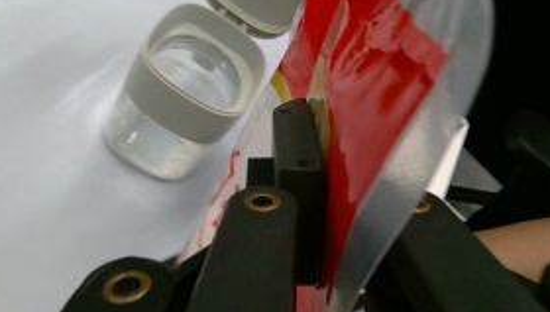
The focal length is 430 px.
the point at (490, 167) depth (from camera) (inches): 58
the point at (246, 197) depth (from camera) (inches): 3
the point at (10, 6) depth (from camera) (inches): 12
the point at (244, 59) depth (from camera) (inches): 11
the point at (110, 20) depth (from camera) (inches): 14
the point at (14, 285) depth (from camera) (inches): 10
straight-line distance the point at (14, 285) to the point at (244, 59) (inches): 8
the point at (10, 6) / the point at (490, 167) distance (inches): 59
